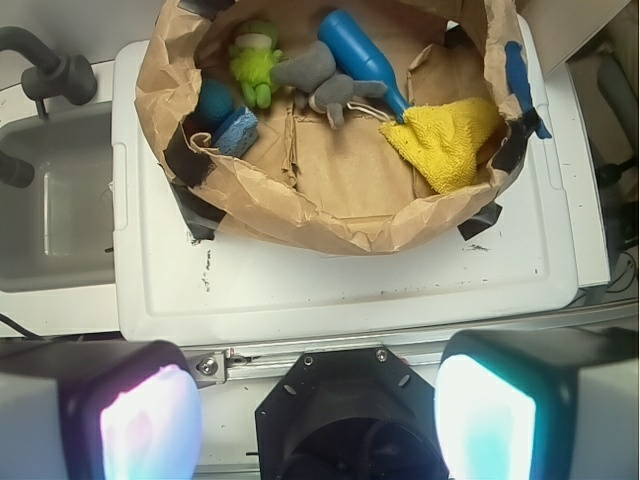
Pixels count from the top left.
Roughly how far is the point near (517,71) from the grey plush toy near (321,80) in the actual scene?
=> 0.138 m
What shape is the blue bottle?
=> It has a long rounded body that tapers to a narrow neck.
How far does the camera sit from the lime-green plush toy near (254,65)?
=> 0.266 m
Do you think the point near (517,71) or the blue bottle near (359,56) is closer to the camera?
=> the point near (517,71)
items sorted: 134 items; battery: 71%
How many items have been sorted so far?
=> 134 items
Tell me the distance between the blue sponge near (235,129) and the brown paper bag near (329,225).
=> 0.149 m
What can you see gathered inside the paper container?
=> Plush toys, a blue bottle, a sponge, a yellow cloth
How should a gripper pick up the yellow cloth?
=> Pinch a raised fold and lift gently
